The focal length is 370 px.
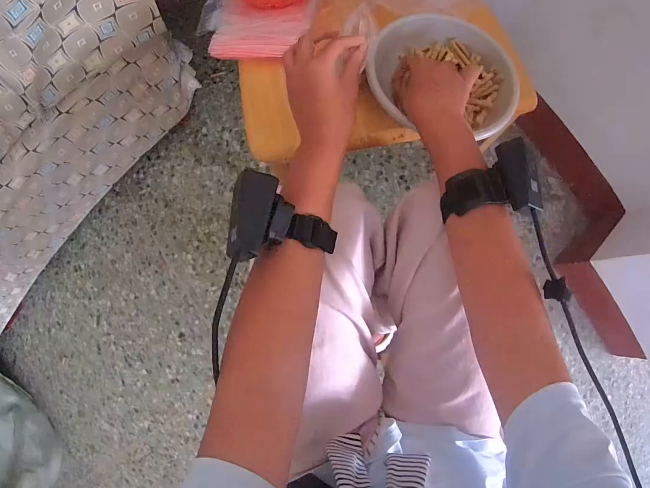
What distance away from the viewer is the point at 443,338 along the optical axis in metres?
0.371

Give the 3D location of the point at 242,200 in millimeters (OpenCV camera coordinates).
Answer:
(-66, -34, 284)

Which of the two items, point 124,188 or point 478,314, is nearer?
point 478,314

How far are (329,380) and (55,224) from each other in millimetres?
849

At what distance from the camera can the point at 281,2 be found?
46.7 centimetres

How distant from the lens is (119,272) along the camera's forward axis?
0.915 meters

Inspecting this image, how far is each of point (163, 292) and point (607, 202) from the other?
46.96 inches

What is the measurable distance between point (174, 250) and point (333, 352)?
675 mm

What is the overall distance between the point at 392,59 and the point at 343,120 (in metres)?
0.189

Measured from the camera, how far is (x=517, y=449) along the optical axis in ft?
0.665

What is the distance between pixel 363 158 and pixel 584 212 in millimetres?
619

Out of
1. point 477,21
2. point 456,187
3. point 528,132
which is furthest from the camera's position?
point 528,132

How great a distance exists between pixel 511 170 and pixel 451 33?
0.285 meters

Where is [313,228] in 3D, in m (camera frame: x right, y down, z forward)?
(-0.010, -0.013, 0.311)

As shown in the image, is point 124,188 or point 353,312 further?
point 124,188

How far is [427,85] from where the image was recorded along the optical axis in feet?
1.163

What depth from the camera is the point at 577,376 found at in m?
0.797

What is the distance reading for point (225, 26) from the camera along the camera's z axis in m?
0.470

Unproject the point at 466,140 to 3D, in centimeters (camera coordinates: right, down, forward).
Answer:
(13.8, -10.2, 33.1)

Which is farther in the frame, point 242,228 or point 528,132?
point 528,132

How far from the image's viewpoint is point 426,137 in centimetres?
34.5

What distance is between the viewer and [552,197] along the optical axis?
881 millimetres

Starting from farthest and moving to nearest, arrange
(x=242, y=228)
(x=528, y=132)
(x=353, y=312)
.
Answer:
(x=528, y=132), (x=353, y=312), (x=242, y=228)
